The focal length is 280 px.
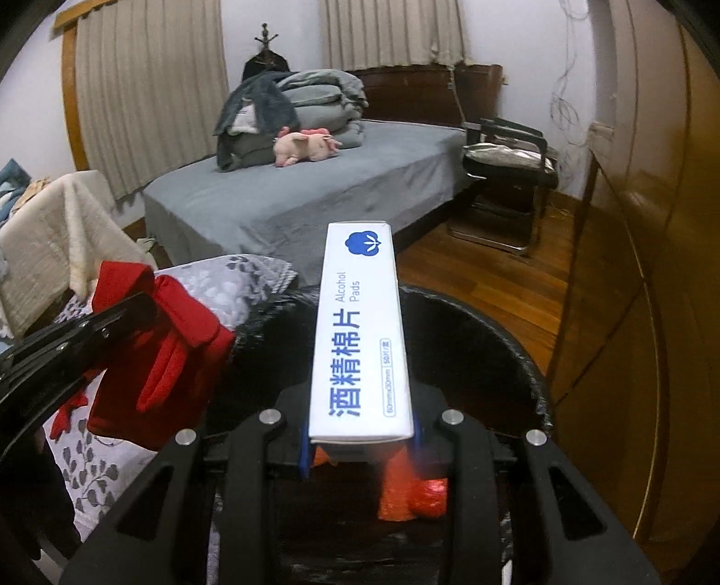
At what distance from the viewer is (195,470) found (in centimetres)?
5.4

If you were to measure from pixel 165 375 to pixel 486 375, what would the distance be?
0.978 feet

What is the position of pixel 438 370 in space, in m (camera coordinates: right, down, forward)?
(0.098, 0.098, 0.337)

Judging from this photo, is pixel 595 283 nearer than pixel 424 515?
No

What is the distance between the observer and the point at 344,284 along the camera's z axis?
0.110 m

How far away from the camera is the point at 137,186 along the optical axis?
177.9 centimetres

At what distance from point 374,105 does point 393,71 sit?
405 millimetres

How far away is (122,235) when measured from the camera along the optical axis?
0.564m

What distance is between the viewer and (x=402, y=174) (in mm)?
1132

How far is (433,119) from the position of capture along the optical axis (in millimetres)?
1944

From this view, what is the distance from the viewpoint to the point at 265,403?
0.295 m

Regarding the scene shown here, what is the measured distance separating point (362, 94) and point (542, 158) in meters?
1.068

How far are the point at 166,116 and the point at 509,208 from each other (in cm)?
290.8

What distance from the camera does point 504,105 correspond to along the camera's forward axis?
5.183 ft

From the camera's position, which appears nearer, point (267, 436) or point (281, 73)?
point (267, 436)

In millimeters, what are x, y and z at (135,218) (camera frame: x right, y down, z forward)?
(-2075, -691, 1922)

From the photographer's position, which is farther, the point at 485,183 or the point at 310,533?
the point at 485,183

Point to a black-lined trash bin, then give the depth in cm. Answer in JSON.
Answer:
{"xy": [521, 353], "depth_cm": 25.2}
